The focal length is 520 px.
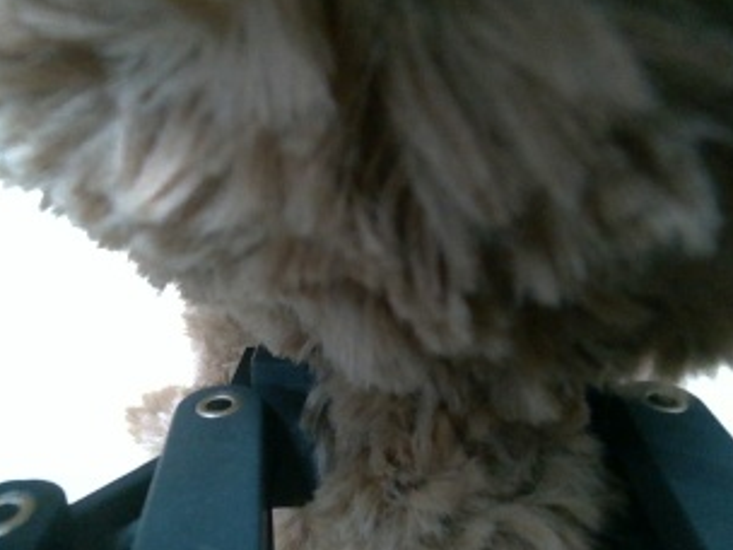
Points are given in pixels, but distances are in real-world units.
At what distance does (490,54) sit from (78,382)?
0.221 meters

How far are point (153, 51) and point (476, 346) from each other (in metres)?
0.046

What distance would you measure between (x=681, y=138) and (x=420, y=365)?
3.6 cm

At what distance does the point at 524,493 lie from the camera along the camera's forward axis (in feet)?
0.218

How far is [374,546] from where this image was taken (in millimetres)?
68

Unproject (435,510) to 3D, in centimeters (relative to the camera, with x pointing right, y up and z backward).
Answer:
(0.9, -3.0, -6.6)

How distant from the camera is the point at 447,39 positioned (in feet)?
0.158

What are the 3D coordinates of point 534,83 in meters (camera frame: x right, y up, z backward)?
(0.015, 0.018, -0.048)

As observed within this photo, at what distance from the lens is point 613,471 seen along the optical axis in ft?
0.221

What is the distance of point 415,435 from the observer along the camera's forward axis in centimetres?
6.8

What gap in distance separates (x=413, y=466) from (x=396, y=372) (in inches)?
0.57

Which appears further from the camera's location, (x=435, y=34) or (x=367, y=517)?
(x=367, y=517)

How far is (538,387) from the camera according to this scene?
64 mm

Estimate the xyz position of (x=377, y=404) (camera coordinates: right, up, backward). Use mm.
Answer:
(1, -17, -69)

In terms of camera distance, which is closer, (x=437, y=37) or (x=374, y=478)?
(x=437, y=37)

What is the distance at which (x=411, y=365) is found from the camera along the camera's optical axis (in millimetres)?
63

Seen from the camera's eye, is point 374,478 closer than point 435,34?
No

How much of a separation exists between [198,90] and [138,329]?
20.6 centimetres

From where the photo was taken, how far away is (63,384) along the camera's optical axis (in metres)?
0.214

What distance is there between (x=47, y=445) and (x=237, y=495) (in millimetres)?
179

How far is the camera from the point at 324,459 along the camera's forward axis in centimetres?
7.2
